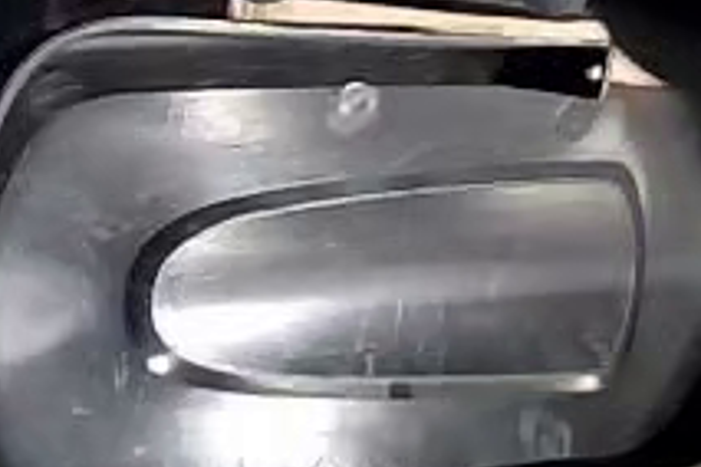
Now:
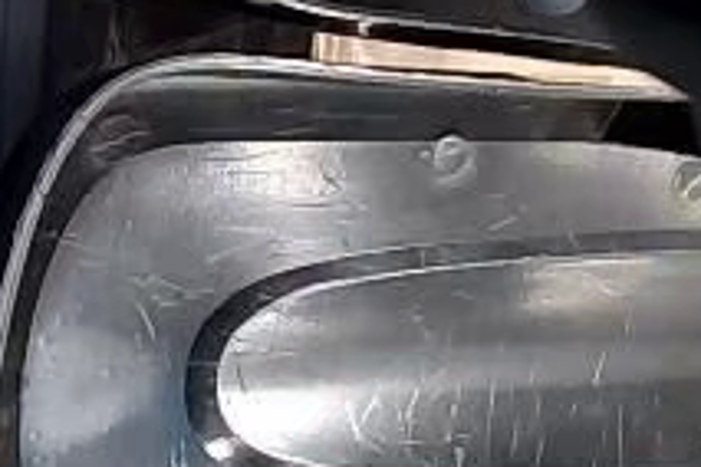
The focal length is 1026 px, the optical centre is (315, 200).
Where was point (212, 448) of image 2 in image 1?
[150, 360]
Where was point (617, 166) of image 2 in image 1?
[505, 106]
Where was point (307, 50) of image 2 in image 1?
[224, 9]
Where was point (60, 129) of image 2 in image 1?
[3, 84]
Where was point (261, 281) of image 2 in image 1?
[189, 213]
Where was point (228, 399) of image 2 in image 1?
[162, 317]
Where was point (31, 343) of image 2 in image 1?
out of view
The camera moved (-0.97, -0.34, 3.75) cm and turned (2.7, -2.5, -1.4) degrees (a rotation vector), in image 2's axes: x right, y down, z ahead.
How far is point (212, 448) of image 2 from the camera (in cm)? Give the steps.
In image 1: (150, 360)
Lens distortion: small
Without the rotation = (150, 360) rotated by (-2.7, 2.5, 1.4) degrees = (190, 405)
Disparity in y = 405 - 448 = -43 px
Pixels from centre = 405 - 200 = 205 px
Depth = (focal length * move down - pixels from centre * move ahead) / disparity = (1026 * (-0.34) - 205 * 3.75) / (-43) = (-348.84 - 768.75) / (-43) = -1117.59 / (-43) = 26.0 cm
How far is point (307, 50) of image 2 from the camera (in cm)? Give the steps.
In image 1: (224, 9)
Lens distortion: small
Without the rotation = (224, 9) rotated by (-2.7, 2.5, 1.4) degrees = (274, 57)
Disparity in x = 274 - 307 = -33 px
Pixels from centre = 274 - 315 = -41 px
Depth = (focal length * move right - pixels from centre * move ahead) / disparity = (1026 * (-0.97) - (-41) * 3.75) / (-33) = (-995.22 - (-153.75)) / (-33) = -841.47 / (-33) = 25.5 cm
